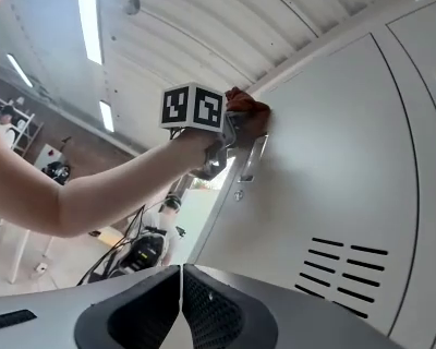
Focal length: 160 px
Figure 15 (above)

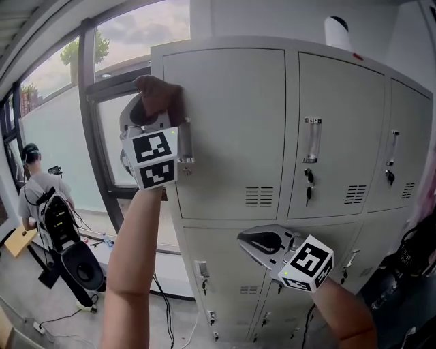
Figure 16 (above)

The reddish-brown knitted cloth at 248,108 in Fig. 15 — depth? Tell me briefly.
Roughly 33.2 cm from the viewpoint.

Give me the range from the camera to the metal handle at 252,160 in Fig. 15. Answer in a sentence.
The camera is 30.0 cm from the metal handle at 252,160 in Fig. 15.

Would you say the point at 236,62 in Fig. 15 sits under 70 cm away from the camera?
No.

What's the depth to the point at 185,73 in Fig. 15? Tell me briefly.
Looks like 172.5 cm.

